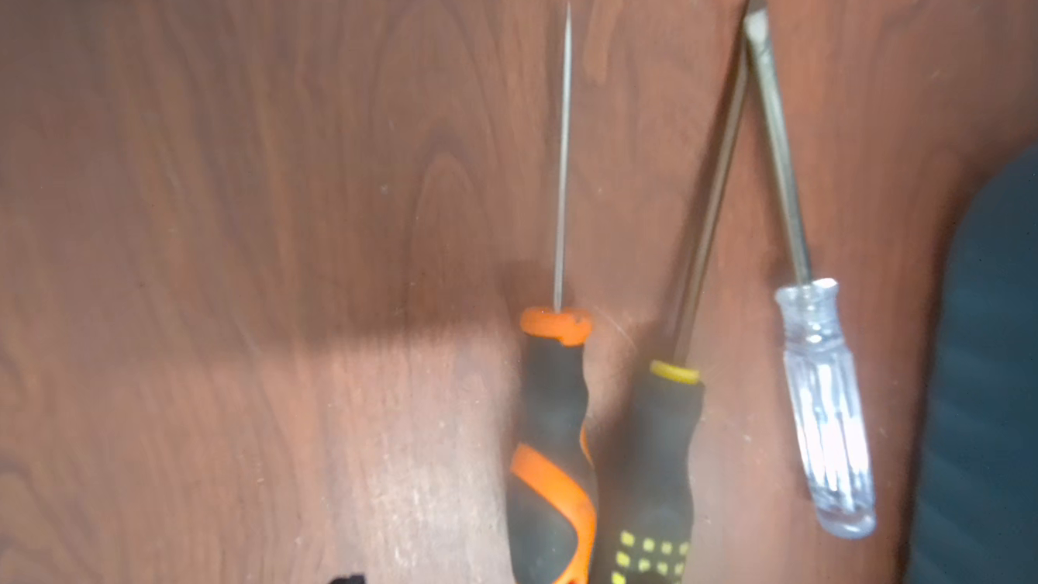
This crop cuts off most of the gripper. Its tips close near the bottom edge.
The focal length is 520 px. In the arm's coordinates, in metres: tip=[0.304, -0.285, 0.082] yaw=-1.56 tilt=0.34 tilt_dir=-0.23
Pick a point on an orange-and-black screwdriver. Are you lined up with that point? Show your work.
Orange-and-black screwdriver: pixel (554, 460)
Going straight down, the gripper lands at: (485, 424)
Offset right in the image ≈ 0.018 m
Offset up in the image ≈ -0.002 m
Image right, in the arm's axes = (cos(yaw), sin(yaw)) = (cos(-1.56), sin(-1.56)) = (0.011, -1.000)
Image up, in the arm's axes = (-sin(yaw), cos(yaw)) = (1.000, 0.011)
Move = offset right · image right + offset up · image up = 0.018 · (0.011, -1.000) + (-0.002) · (1.000, 0.011) = (-0.002, -0.018) m
Goal = tip + move = (0.304, -0.285) + (-0.002, -0.018) = (0.302, -0.303) m
Distance to move = √((-0.002)² + (-0.018)²) = 0.018 m
Lined up (within 0.02 m)? 0.018 < 0.02, so yes
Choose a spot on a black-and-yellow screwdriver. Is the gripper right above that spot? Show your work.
Black-and-yellow screwdriver: pixel (646, 501)
Going straight down, the gripper lands at: (485, 424)
Offset right in the image ≈ 0.044 m
Offset up in the image ≈ -0.014 m
Image right, in the arm's axes = (cos(yaw), sin(yaw)) = (cos(-1.56), sin(-1.56)) = (0.011, -1.000)
Image up, in the arm's axes = (-sin(yaw), cos(yaw)) = (1.000, 0.011)
Move = offset right · image right + offset up · image up = 0.044 · (0.011, -1.000) + (-0.014) · (1.000, 0.011) = (-0.014, -0.044) m
Goal = tip + move = (0.304, -0.285) + (-0.014, -0.044) = (0.290, -0.329) m
Distance to move = √((-0.014)² + (-0.044)²) = 0.046 m
Lined up (within 0.02 m)? 0.046 ≥ 0.02, so no
